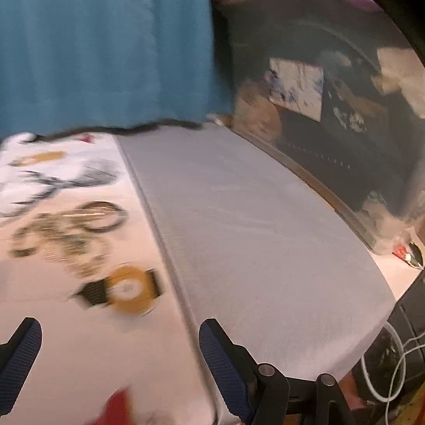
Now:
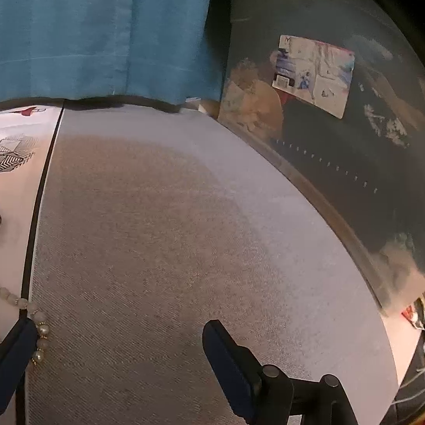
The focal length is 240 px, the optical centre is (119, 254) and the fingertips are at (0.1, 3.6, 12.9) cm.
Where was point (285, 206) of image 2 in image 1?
[289, 189]
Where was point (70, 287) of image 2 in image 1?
[184, 241]
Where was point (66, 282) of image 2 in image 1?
[182, 241]
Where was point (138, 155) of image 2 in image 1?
[189, 166]
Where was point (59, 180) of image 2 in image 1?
[150, 187]
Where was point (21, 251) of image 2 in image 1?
[149, 226]
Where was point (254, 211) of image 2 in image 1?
[269, 194]
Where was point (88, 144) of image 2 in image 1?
[154, 162]
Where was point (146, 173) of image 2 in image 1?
[199, 178]
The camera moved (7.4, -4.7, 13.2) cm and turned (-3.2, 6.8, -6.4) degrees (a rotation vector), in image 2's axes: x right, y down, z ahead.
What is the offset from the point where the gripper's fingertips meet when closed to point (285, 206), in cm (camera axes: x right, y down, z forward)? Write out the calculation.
Same point in image 1: (289, 189)
Lens distortion: too large to triangulate
Depth ≈ 24.3 cm
Right of the camera ≈ 20.8 cm
Down from the camera ≈ -6.0 cm
From the fingertips = (right, down, depth) - fingertips = (20.8, -6.0, 24.3) - (0.1, 3.6, 12.9) = (20.7, -9.6, 11.4) cm
Would the fingertips close on that exact spot? no
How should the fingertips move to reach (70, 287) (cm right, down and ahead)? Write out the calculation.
Same point in image 1: (184, 241)
Lens distortion: small
Without the rotation = (184, 241) rotated by (3.2, -6.8, 6.4) degrees = (156, 234)
Parallax in x = 156 - 70 = 86 px
Pixels from centre = 156 - 119 = 37 px
Depth = (focal length × move right - pixels from centre × move ahead) / parallax = (240 × 7.4 - 37 × 13.2) / 86 = (1776 - 488.4) / 86 = 1287.6 / 86 = 15.0 cm
Right of the camera = (x - centre x) × depth / focal length = (70 - 119) × 15.0 / 240 = -3.1 cm
Down from the camera = (y - centre y) × depth / focal length = (287 - 254) × 15.0 / 240 = 2.1 cm
From the fingertips = (right, down, depth) - fingertips = (-3.1, 2.1, 15.0) - (0.1, 3.6, 12.9) = (-3.2, -1.5, 2.1) cm
Would the fingertips close on that exact spot? no
